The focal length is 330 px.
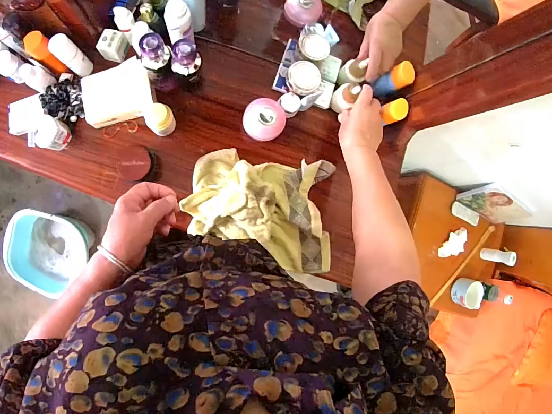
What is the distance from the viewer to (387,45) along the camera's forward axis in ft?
1.775

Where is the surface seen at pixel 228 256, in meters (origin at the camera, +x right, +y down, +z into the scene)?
(-0.050, 0.053, 0.343)

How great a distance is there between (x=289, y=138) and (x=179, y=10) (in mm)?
334

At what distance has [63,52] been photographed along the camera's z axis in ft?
1.442

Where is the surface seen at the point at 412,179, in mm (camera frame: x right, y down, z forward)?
(429, -83, 958)

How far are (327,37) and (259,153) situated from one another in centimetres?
27.6

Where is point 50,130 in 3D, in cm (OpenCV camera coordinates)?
(-40.4, -14.1, 47.8)

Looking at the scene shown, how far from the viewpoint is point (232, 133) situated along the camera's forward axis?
0.642 metres

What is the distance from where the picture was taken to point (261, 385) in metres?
0.194

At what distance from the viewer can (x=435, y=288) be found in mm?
1010

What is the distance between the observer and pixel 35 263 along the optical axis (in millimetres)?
1088

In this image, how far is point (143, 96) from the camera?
20.45 inches

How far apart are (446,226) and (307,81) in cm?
73.8

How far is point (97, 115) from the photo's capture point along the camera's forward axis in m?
0.512

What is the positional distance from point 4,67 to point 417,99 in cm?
80.1

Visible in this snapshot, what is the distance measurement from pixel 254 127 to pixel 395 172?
321 mm

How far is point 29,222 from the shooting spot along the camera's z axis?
1.085 metres
